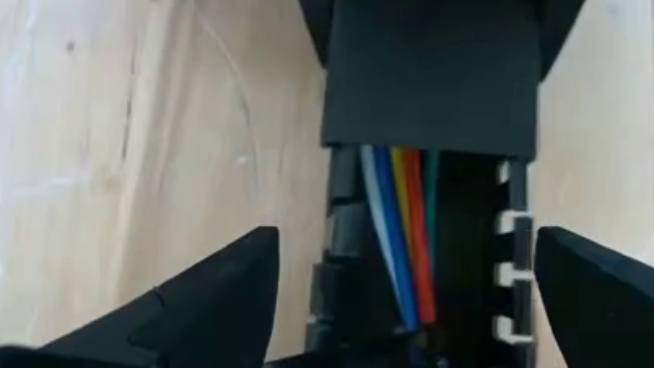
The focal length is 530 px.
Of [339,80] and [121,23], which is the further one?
[121,23]

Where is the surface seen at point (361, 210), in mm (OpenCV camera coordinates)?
(9, 6, 128)

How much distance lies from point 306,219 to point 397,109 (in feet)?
0.193

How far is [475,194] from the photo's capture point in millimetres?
136

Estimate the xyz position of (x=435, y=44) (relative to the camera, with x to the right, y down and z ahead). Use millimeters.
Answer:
(26, -34, 125)

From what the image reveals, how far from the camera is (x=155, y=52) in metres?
0.174

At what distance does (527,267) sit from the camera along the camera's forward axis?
0.321 ft

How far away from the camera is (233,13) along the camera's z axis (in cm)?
17.7

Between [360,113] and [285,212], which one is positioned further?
[285,212]

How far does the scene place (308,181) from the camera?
17.0 centimetres

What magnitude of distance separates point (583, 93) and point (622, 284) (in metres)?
0.125

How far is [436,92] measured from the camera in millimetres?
123

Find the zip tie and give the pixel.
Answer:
(329, 363)

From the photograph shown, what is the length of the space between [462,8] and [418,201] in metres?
0.049

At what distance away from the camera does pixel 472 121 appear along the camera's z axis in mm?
121

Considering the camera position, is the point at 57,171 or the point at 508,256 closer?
the point at 508,256

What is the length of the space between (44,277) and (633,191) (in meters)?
0.192

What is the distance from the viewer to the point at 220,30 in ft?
0.578
